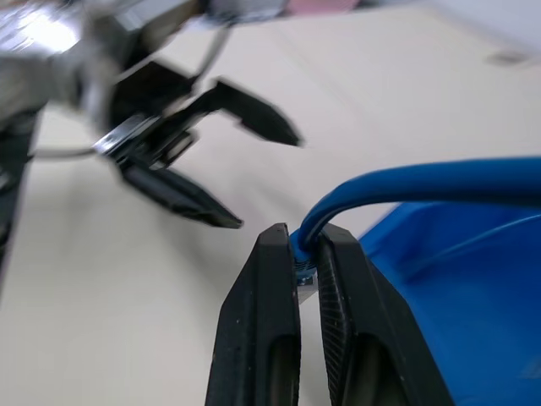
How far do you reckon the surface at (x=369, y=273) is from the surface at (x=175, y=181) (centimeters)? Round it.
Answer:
13 cm
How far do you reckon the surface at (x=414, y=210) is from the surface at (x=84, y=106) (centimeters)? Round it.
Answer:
21 cm
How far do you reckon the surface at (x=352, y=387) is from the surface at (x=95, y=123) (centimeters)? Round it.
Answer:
20 cm
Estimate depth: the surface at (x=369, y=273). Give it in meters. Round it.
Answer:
0.07 m
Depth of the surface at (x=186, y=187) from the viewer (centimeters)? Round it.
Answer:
17 cm
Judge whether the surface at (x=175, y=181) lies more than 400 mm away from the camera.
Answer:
Nope
